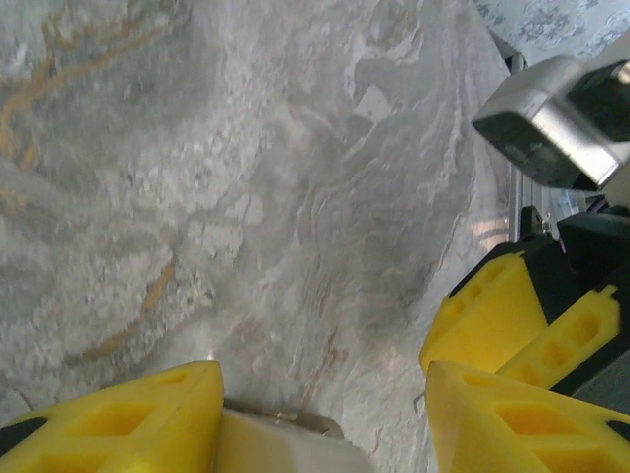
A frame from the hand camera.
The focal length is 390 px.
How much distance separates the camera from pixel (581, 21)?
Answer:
Somewhere near 42 centimetres.
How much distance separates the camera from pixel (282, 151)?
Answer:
Somewhere near 16 centimetres.
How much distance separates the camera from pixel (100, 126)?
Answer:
Somewhere near 11 centimetres.
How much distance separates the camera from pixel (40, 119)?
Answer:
Somewhere near 10 centimetres.
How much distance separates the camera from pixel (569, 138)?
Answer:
Somewhere near 12 centimetres.
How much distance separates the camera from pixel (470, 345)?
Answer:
Somewhere near 16 centimetres.
